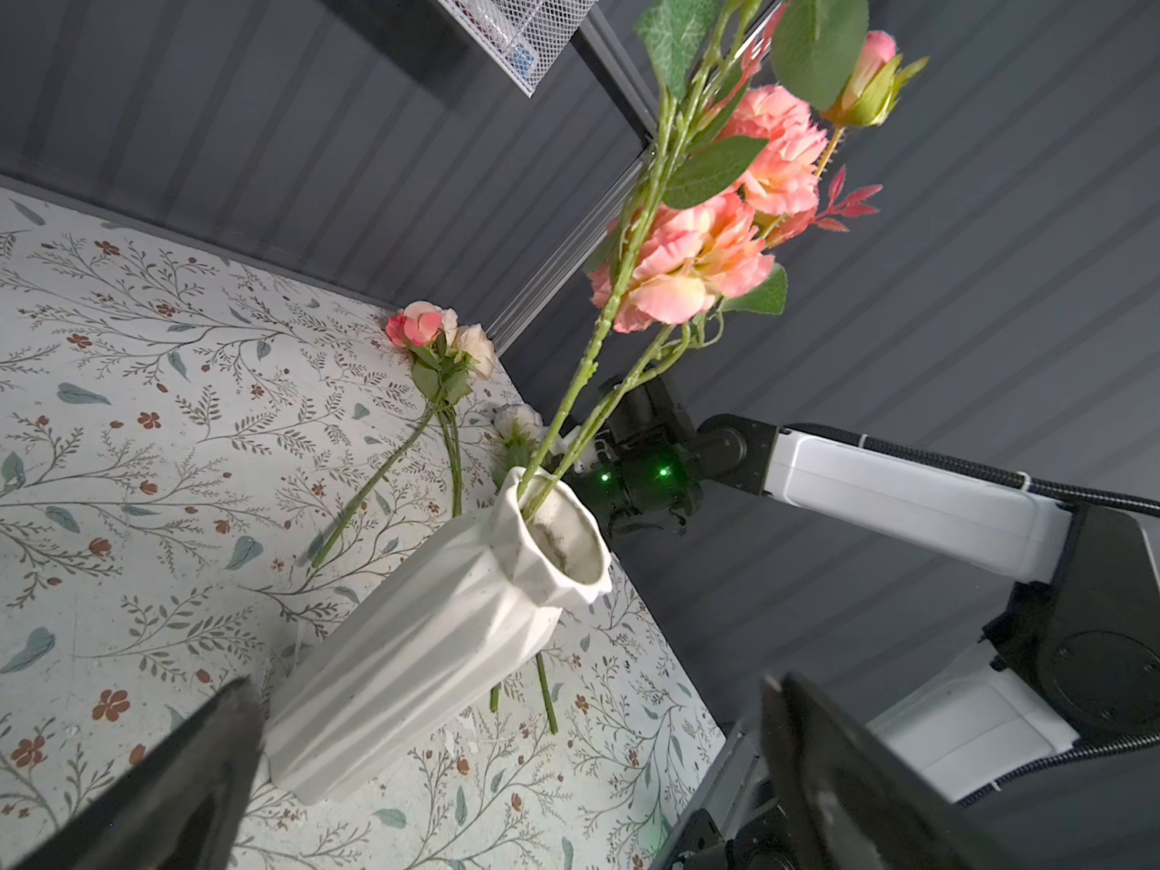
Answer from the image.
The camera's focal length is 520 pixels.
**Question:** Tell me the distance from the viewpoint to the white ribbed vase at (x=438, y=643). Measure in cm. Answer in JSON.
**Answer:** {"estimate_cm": 25.1}

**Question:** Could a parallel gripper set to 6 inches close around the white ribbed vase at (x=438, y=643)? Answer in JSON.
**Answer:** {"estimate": true}

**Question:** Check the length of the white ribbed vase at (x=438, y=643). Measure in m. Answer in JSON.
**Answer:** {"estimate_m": 0.247}

